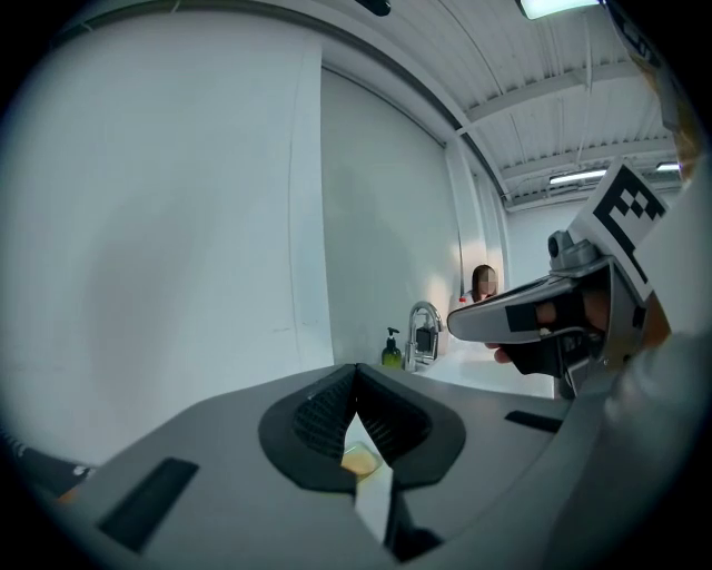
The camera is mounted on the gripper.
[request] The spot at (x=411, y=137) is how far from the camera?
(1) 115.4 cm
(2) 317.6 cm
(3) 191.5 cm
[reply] 1
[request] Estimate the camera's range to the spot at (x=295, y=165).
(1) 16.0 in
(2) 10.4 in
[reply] 1
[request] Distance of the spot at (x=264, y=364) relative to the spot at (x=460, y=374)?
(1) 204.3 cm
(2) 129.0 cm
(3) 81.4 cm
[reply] 3
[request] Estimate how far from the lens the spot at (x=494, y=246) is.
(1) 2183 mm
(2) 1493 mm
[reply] 1
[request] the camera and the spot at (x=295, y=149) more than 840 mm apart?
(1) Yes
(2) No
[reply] 2
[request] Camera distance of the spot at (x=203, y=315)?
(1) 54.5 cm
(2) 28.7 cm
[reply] 2
